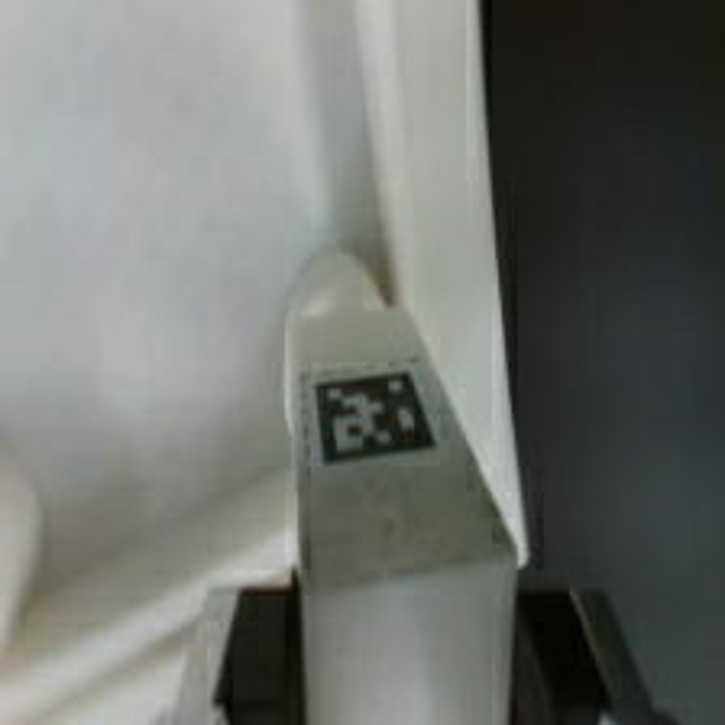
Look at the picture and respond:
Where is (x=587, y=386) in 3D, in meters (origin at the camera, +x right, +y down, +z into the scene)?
(0.080, 0.006, 0.188)

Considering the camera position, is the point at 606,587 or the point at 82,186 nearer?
the point at 82,186

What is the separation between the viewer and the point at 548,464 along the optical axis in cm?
19.2

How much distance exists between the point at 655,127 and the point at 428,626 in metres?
0.150

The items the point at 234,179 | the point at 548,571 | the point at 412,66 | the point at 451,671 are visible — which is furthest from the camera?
the point at 548,571

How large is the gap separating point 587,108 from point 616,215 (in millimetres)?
25

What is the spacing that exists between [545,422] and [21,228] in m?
0.175

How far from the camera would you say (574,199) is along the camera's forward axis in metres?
0.174

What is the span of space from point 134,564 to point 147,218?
6.1 cm

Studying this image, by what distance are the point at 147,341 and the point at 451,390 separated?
9.5 centimetres

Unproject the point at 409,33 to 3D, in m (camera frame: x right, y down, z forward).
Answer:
(0.011, -0.046, 0.130)

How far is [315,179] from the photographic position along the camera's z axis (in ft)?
0.522

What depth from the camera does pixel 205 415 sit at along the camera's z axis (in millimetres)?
168

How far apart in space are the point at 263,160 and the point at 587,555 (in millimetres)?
149

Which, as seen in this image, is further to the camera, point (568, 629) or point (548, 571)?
point (548, 571)

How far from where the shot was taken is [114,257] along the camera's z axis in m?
0.156

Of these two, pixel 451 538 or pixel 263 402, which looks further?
pixel 263 402

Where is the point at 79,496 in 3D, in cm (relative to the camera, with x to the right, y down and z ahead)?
(-9.4, 2.6, 16.7)

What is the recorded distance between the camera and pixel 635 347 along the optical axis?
0.188 m

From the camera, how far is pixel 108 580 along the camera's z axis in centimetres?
16.1

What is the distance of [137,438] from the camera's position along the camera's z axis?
0.547ft

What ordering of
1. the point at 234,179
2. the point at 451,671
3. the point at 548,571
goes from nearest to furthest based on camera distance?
the point at 451,671 → the point at 234,179 → the point at 548,571

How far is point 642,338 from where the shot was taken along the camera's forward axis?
0.188 m
